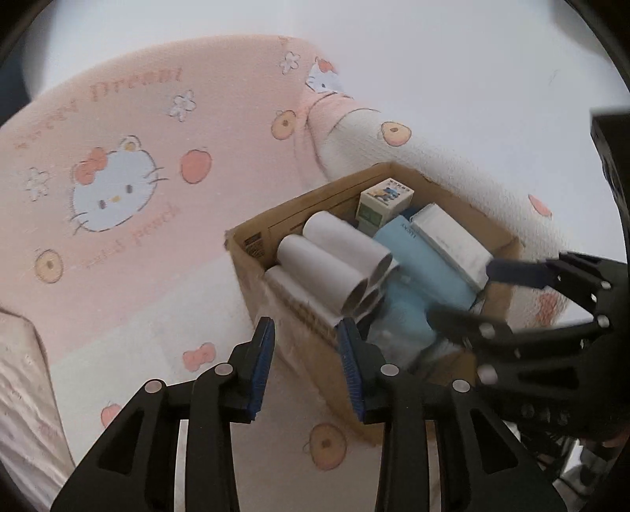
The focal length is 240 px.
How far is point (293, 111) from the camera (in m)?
0.454
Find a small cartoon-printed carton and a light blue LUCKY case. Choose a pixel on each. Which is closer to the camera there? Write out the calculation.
Small cartoon-printed carton: pixel (386, 201), depth ≈ 29.4 cm
Light blue LUCKY case: pixel (421, 264), depth ≈ 26.2 cm
Comparison: 26.2 < 29.4
Answer: light blue LUCKY case
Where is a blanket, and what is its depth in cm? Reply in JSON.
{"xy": [110, 197], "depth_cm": 30.2}
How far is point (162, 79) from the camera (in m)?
0.265
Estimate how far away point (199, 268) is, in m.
0.408
